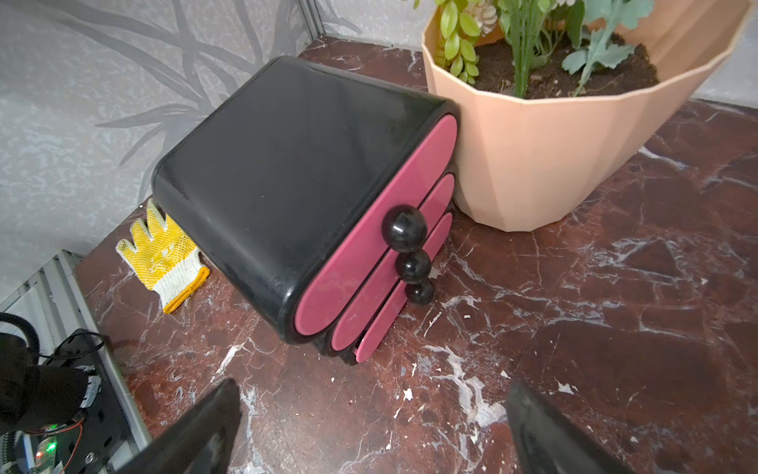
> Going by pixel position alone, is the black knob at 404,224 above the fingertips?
Yes.
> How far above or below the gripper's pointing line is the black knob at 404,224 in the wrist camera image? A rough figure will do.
Offset is 2 centimeters up.
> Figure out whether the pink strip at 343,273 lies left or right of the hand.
Left, judging by the image.
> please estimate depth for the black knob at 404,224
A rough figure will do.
17 centimeters from the camera.
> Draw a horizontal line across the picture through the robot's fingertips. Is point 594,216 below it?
No.
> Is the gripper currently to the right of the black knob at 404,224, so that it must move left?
No.
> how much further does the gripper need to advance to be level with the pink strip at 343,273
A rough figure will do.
The pink strip at 343,273 is 8 centimeters ahead.
